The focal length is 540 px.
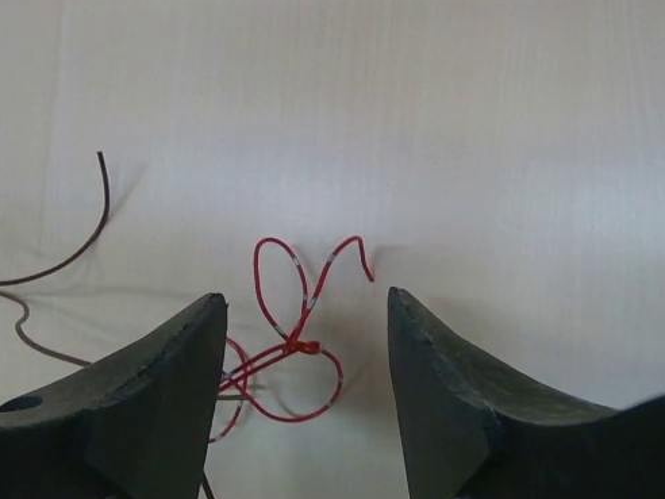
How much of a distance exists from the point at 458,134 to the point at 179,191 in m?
0.104

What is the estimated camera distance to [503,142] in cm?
17.1

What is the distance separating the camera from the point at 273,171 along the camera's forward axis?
0.190 m

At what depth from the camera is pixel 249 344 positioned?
19.1 centimetres

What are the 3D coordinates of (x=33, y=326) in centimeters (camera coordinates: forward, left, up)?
(21.5, 12.2, -3.1)

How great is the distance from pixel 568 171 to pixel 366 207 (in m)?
0.064

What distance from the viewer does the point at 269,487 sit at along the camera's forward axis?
0.188 metres

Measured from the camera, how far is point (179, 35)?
0.202 meters

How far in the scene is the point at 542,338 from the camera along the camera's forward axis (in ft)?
0.546

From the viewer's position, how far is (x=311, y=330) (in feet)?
0.607

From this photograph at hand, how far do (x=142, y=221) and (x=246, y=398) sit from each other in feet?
0.255

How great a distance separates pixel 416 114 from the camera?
0.585 feet

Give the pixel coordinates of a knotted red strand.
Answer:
[293,334]

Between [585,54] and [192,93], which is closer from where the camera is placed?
[585,54]

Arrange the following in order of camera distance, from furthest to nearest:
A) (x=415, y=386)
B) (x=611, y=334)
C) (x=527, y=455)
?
1. (x=611, y=334)
2. (x=415, y=386)
3. (x=527, y=455)

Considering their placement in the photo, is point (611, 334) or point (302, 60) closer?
point (611, 334)

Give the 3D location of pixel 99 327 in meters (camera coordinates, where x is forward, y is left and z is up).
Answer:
(0.207, 0.091, -0.031)

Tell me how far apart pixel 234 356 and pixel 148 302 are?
0.041m
